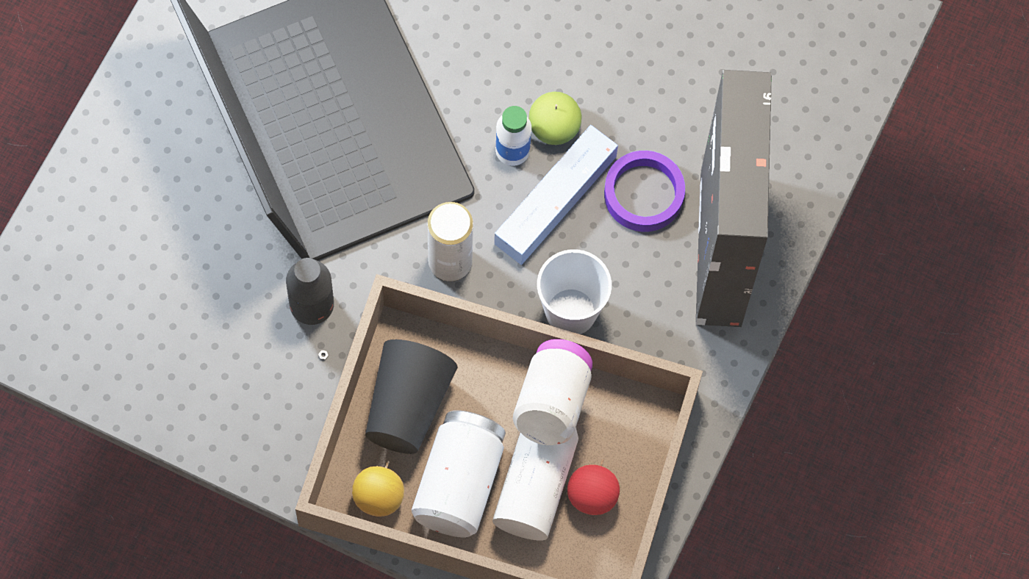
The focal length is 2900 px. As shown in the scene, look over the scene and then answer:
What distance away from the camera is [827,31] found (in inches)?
142.47

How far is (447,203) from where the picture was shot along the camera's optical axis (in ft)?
11.120

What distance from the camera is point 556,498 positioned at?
132.16 inches

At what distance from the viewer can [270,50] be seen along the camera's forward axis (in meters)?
3.580

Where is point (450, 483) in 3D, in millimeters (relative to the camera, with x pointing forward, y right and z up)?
(3327, -73, -223)

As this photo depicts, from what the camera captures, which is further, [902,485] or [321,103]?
[902,485]

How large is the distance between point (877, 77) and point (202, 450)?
37.48 inches

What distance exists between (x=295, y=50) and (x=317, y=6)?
0.215 ft

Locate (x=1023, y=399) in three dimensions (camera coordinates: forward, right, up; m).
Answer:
(4.284, 0.751, -0.162)

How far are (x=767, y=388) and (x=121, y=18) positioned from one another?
1.141 metres

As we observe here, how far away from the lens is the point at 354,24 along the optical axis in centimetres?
359.5

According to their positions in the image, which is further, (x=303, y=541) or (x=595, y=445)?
(x=303, y=541)

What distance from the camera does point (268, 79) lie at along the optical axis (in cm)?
356.7

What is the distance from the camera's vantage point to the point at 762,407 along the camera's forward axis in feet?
14.012

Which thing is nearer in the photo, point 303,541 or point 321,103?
point 321,103

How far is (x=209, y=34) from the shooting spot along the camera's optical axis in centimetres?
358.7

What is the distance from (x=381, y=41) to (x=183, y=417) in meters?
0.534
